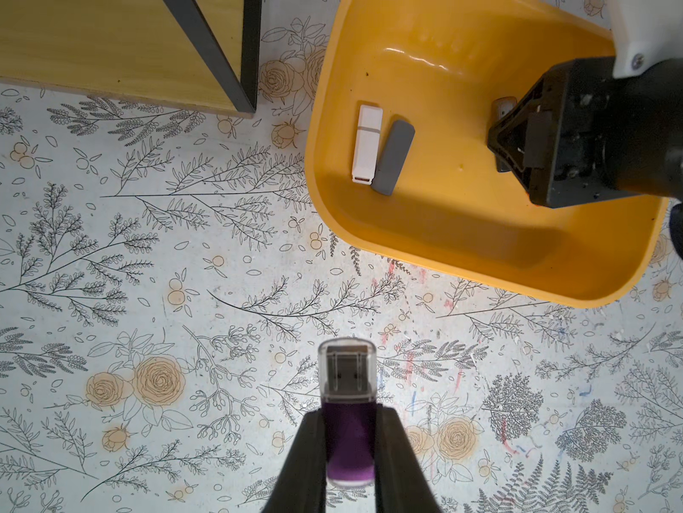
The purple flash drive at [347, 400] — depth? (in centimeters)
7.9 cm
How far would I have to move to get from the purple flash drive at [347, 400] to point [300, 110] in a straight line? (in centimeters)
20.1 cm
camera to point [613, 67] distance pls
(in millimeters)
135 mm
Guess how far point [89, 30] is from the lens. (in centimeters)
19.1 cm
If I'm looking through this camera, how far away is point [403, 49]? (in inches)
8.6 in
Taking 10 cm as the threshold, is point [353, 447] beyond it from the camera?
No
